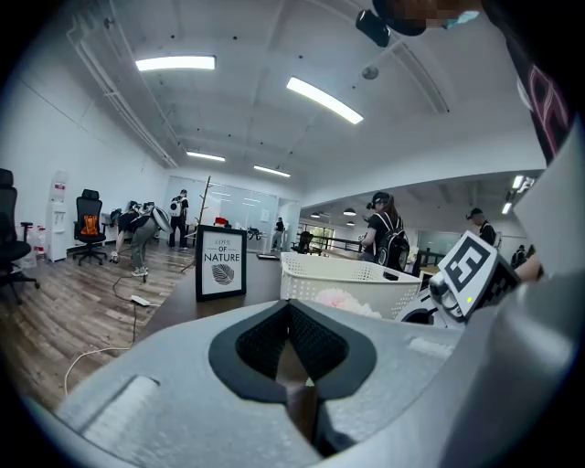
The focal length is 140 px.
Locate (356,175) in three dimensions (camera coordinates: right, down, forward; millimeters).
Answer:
(1761, -1473, 3263)

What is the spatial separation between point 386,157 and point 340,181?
1.492m

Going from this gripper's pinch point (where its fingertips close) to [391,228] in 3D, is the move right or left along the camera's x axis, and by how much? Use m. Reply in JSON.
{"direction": "right", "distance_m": 1.007}

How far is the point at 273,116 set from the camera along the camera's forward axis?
2.855m

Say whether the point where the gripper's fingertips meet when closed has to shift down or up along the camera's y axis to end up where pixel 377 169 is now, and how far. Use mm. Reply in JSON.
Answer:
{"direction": "up", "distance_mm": 1491}

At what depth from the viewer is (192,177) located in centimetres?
430.1

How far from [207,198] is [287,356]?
5.479 metres

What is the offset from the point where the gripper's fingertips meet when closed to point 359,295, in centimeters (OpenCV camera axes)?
(13.4, 7.5, 13.8)

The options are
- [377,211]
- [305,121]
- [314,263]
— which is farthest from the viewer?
[305,121]

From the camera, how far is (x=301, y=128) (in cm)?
318.7

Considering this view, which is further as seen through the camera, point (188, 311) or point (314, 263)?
point (314, 263)

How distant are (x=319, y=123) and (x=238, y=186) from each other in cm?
351.6

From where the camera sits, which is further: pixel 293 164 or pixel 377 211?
pixel 293 164

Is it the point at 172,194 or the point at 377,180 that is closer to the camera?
the point at 377,180

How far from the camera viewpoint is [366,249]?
137.8cm

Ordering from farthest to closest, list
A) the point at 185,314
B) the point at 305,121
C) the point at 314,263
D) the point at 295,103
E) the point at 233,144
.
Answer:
the point at 233,144
the point at 305,121
the point at 295,103
the point at 314,263
the point at 185,314

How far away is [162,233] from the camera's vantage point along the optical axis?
3813 millimetres

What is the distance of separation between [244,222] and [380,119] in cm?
511.9

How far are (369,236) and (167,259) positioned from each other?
368.7cm

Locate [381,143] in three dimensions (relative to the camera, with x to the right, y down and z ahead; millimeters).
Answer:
(2143, -2080, 2541)

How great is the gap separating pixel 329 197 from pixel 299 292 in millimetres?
4344

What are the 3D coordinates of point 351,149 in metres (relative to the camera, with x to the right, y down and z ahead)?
(1.771, -2.374, 3.424)

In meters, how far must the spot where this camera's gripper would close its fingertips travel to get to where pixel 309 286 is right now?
0.140

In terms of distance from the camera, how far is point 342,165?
12.391 feet

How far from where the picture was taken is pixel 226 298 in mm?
362

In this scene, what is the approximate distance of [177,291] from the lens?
322 mm

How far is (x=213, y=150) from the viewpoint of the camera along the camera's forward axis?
14.145 feet
